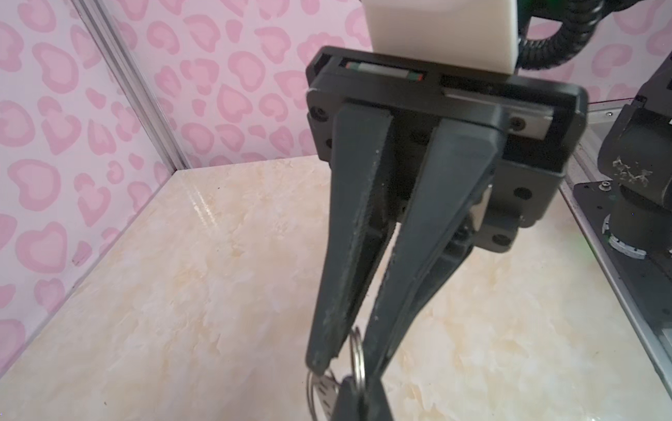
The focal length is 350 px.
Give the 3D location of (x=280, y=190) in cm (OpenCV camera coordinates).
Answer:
(-9.5, -3.4, 61.8)

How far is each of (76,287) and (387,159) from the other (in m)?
0.613

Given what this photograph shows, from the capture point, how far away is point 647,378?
0.921 feet

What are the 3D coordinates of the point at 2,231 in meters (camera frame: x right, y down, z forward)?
(-0.444, 0.025, 0.498)

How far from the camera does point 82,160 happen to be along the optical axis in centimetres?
60.7

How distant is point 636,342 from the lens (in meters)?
0.303

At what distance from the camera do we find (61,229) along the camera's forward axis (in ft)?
1.872

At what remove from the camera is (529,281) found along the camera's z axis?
1.222ft

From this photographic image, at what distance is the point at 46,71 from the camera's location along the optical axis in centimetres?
56.0

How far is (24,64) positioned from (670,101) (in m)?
0.792

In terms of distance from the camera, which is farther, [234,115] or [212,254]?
[234,115]

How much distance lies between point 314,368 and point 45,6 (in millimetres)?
724

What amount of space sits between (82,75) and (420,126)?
2.303ft

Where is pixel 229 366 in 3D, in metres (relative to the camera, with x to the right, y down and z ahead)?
(-0.112, 0.156, 0.389)

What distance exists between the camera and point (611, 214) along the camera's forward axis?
36.4cm

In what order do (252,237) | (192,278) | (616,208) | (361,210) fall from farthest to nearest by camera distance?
(252,237)
(192,278)
(616,208)
(361,210)

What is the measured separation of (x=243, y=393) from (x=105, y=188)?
0.473 metres

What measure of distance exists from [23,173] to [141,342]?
0.983 feet

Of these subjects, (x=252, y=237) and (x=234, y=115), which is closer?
(x=252, y=237)

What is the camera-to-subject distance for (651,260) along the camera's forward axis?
1.122ft

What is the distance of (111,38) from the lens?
25.24 inches

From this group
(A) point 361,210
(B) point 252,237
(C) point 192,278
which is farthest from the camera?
(B) point 252,237
